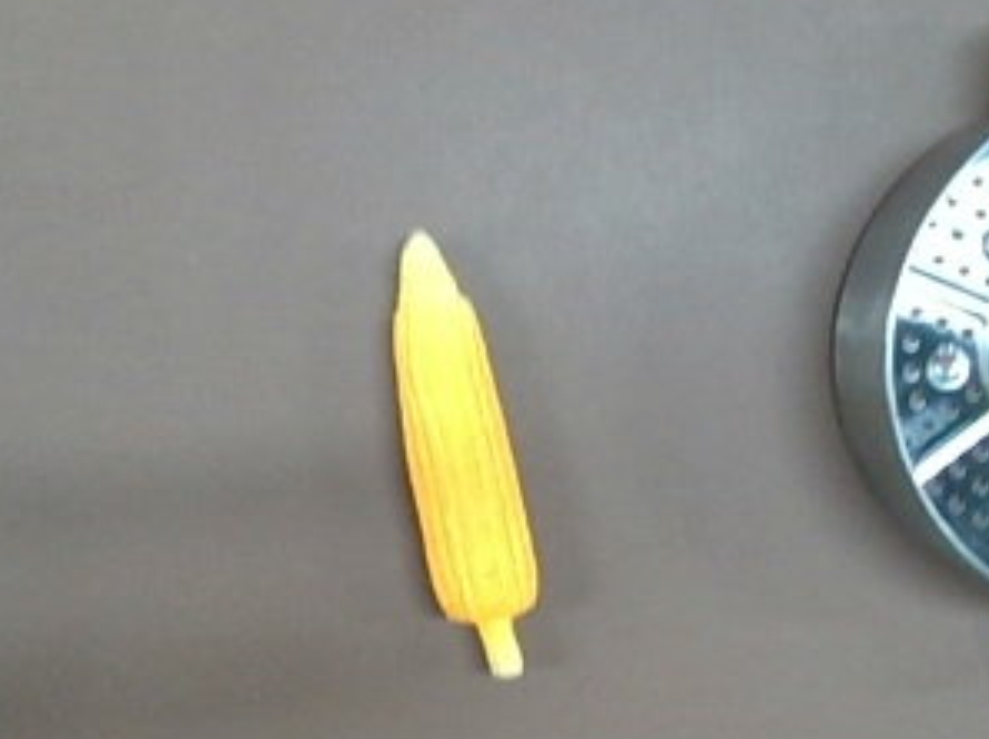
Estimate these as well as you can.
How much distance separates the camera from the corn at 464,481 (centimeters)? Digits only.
58.3

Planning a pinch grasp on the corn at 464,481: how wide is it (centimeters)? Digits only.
4.7

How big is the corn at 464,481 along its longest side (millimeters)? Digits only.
210

